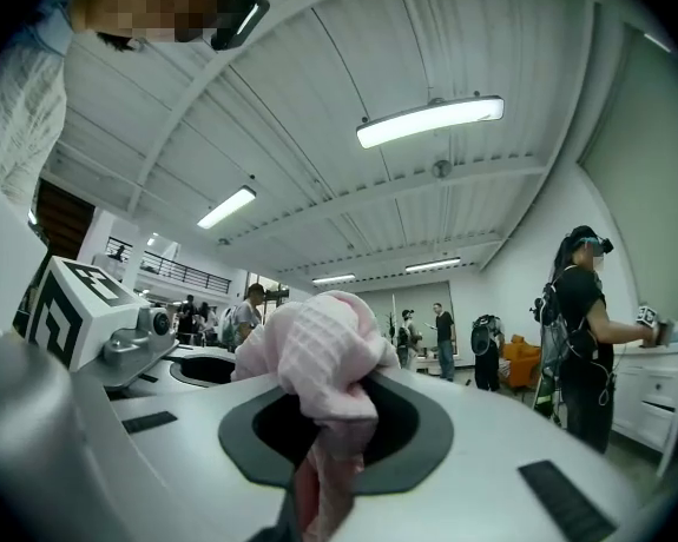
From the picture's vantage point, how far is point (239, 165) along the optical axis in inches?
66.67

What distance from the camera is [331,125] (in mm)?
1359

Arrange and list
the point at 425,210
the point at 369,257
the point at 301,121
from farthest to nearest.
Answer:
the point at 369,257 → the point at 425,210 → the point at 301,121

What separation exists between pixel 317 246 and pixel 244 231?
1.439 metres

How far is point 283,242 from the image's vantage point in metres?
3.375

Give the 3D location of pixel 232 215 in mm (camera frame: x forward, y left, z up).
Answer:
(2515, 1683, 895)

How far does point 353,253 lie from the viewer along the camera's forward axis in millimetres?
3936

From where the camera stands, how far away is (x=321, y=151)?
1623mm

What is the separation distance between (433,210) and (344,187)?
55.64 inches

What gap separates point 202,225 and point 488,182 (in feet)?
13.119

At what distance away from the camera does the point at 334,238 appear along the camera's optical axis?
129.97 inches

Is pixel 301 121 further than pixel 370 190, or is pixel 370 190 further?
pixel 370 190

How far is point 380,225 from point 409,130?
1839 mm

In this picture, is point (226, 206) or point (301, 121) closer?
point (301, 121)

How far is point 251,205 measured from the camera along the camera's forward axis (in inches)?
92.63

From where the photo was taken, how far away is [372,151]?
161.3cm

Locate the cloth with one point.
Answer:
[320,351]

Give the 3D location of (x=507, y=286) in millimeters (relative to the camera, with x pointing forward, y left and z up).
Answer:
(2970, -3682, -327)
